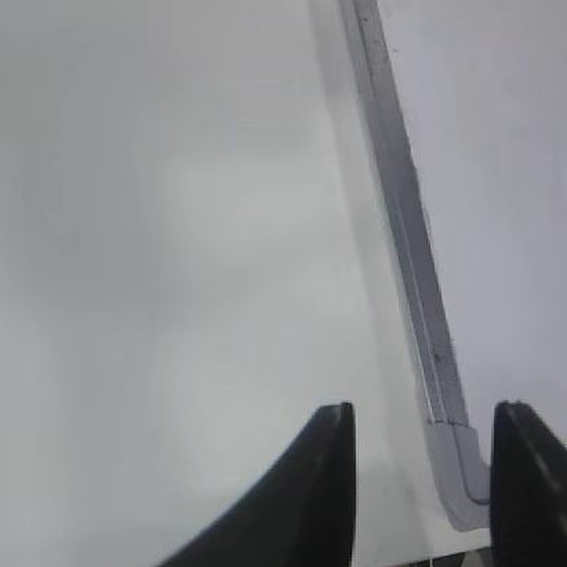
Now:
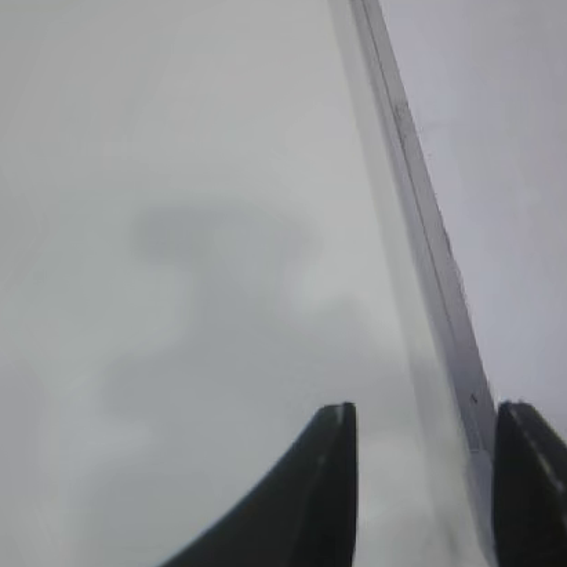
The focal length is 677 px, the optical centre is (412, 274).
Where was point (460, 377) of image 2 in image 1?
[424, 335]
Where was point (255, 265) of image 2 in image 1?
[195, 192]
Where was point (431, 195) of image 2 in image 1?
[397, 106]
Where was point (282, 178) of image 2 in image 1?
[217, 71]
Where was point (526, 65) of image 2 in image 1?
out of view
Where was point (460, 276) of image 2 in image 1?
[428, 216]
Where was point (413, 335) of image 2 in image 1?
[375, 286]
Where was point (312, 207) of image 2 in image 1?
[257, 115]
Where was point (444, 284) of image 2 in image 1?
[411, 226]
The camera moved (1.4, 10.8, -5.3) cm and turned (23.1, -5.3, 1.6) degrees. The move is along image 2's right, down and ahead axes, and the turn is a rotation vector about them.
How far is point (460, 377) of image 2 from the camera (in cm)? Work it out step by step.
In image 1: (424, 335)
Lens distortion: small
Without the rotation = (424, 335) rotated by (-23.1, 5.3, -1.6) degrees = (500, 638)
Disparity in y = 638 - 377 = 261 px
Pixels from centre = 638 - 274 = 364 px
Depth = (focal length * move down - pixels from centre * move ahead) / disparity = (677 * 10.8 - 364 * (-5.3)) / 261 = (7311.6 - (-1929.2)) / 261 = 9240.8 / 261 = 35.4 cm
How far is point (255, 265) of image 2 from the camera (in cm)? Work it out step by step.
In image 1: (195, 192)
Lens distortion: small
Without the rotation = (195, 192) rotated by (-23.1, 5.3, -1.6) degrees = (258, 475)
Disparity in y = 475 - 265 = 210 px
Pixels from centre = 475 - 274 = 201 px
Depth = (focal length * move down - pixels from centre * move ahead) / disparity = (677 * 10.8 - 201 * (-5.3)) / 210 = (7311.6 - (-1065.3)) / 210 = 8376.9 / 210 = 39.9 cm
